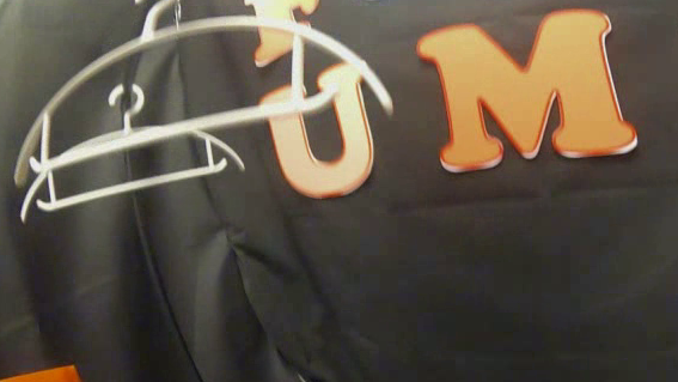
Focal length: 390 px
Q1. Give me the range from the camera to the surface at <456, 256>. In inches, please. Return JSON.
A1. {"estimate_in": 30.8}

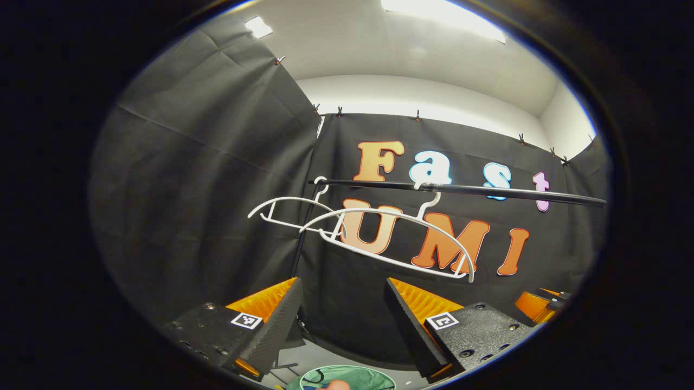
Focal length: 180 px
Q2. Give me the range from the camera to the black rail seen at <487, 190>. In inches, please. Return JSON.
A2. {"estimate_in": 9.8}

